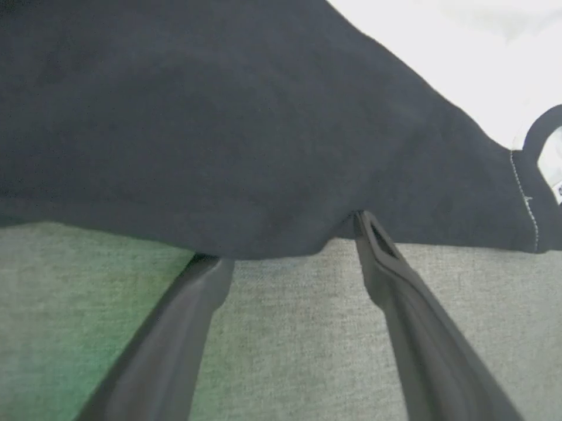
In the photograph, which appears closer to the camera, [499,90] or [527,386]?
[527,386]

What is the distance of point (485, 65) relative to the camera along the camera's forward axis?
0.170 meters

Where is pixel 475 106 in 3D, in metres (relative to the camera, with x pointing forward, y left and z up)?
(0.167, -0.117, 0.063)

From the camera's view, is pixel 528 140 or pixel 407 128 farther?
pixel 528 140

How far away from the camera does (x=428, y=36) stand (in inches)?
6.18

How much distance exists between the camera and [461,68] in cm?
16.5

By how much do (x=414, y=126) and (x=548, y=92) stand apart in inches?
4.55

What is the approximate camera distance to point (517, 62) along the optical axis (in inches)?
6.97

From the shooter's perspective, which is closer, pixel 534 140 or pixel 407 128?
pixel 407 128

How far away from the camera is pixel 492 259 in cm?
15.8

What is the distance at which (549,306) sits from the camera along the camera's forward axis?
0.163m

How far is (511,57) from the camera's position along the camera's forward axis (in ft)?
0.577

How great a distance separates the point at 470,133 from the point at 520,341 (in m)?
0.118

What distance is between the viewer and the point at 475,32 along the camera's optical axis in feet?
0.541

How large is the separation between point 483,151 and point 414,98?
54 millimetres

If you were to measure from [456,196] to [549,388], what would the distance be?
12.4 centimetres

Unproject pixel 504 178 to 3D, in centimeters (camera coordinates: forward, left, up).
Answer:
(16.4, -13.2, 1.9)
